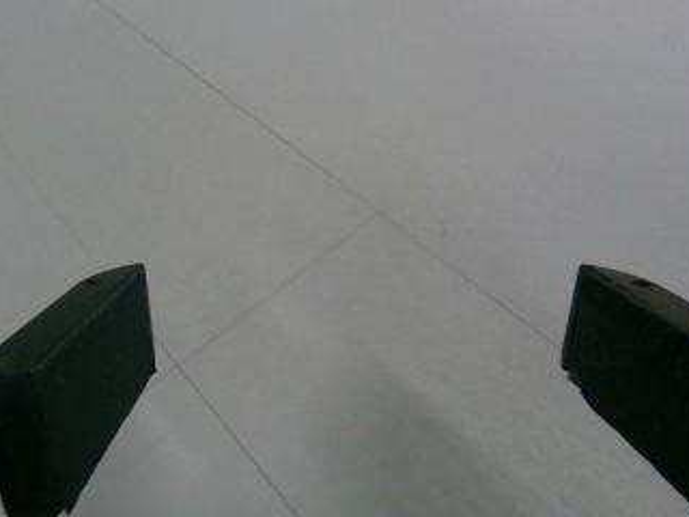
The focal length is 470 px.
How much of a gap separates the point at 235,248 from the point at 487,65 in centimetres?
16.9

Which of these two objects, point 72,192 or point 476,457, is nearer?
point 476,457

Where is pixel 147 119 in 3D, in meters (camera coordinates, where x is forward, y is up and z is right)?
(0.215, 0.066, -0.093)

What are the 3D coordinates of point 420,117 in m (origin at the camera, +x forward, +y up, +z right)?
(0.225, 0.067, 0.036)

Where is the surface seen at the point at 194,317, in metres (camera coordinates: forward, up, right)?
(0.160, -0.021, -0.052)

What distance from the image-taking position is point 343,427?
14.2 cm

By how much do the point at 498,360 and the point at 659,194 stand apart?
0.111 meters

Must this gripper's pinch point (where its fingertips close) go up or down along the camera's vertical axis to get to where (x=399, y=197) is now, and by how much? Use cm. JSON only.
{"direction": "up", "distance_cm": 3.2}

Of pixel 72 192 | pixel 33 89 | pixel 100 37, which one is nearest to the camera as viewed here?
pixel 72 192

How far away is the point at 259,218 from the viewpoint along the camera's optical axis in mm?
186

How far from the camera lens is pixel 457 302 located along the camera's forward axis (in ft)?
0.555

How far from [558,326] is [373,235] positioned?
0.073 meters

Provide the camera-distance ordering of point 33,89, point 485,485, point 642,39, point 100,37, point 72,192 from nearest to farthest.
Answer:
1. point 485,485
2. point 72,192
3. point 33,89
4. point 100,37
5. point 642,39

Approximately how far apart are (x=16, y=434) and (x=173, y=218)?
134 millimetres

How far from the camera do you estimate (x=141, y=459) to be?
13.3 cm

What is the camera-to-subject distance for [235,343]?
0.155 metres

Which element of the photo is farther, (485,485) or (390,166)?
(390,166)

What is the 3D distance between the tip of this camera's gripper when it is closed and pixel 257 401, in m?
0.058

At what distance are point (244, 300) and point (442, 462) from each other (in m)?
0.082

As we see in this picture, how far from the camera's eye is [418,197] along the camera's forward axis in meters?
0.197

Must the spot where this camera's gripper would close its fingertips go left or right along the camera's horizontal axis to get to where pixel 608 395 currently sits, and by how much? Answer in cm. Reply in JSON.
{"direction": "right", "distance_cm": 4.7}

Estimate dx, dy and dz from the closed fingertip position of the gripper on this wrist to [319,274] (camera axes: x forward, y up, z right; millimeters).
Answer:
(60, 0, -11)

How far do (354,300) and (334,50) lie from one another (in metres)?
0.154

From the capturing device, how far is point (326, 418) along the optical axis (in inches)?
5.63

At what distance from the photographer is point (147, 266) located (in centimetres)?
17.1

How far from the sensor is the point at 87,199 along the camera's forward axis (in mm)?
186

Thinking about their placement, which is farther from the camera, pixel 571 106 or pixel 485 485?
pixel 571 106
